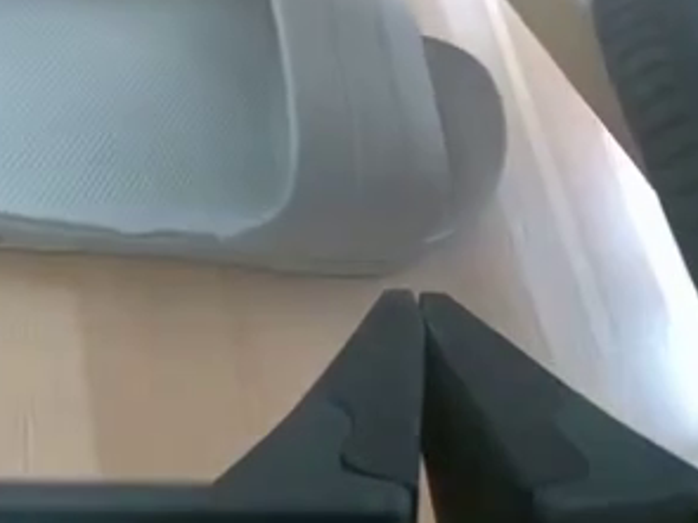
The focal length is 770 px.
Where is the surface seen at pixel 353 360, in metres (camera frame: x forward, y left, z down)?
(0.085, 0.000, 0.011)

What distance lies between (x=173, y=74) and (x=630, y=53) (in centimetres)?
14.9

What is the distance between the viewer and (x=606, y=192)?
388 mm

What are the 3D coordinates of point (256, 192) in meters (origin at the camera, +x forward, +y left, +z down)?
(0.239, 0.029, -0.022)

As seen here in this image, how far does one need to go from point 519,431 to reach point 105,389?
0.569ft

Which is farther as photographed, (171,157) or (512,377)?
(171,157)

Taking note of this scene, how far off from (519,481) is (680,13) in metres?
0.102

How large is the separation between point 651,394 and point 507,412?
1.003ft

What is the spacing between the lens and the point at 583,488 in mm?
59

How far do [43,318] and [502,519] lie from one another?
180 millimetres

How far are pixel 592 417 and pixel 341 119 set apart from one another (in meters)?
0.167

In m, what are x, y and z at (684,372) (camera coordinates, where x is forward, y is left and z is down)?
(0.367, -0.158, 0.052)

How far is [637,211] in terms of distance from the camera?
397 mm

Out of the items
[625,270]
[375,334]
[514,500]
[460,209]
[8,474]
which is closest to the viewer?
[514,500]

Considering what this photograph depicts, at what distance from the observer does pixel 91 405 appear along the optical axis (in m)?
0.215

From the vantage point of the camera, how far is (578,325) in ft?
1.116

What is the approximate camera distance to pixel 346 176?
0.227m

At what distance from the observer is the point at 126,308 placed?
9.10 inches

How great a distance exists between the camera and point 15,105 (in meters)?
0.213

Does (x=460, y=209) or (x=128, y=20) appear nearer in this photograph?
(x=128, y=20)

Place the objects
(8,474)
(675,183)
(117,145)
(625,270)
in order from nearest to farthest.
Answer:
(675,183)
(8,474)
(117,145)
(625,270)

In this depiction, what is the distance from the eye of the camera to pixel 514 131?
36.7 cm

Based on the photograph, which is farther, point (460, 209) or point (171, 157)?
point (460, 209)
